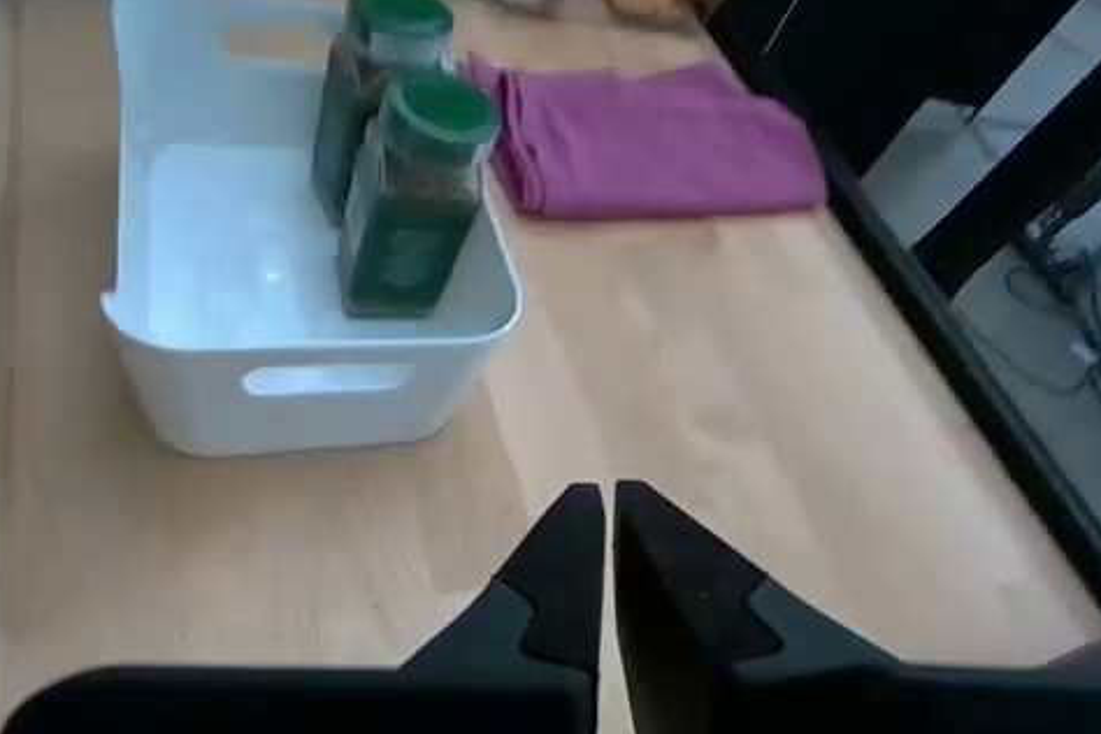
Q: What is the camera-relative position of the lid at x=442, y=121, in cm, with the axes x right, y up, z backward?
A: (-3.2, 9.5, -27.5)
